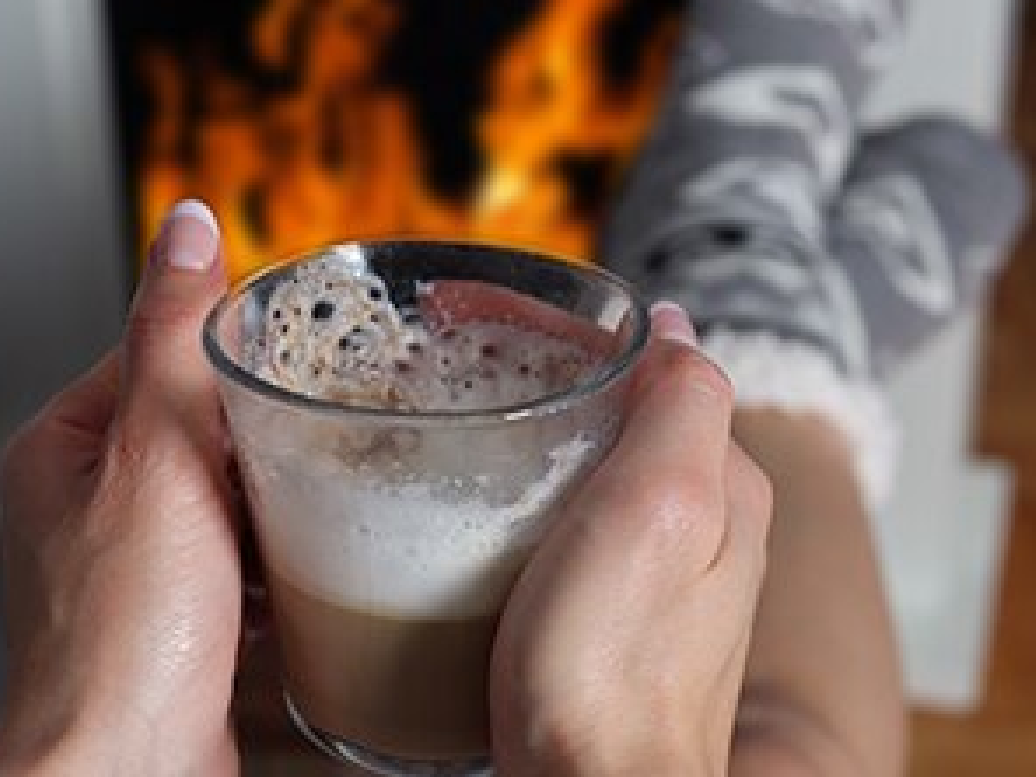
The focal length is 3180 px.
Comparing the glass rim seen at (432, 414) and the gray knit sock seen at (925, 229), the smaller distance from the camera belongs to the glass rim.
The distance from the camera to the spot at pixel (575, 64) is 134cm.
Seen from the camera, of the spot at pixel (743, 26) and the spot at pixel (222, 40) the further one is the spot at pixel (222, 40).
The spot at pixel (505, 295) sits 70cm from the camera.
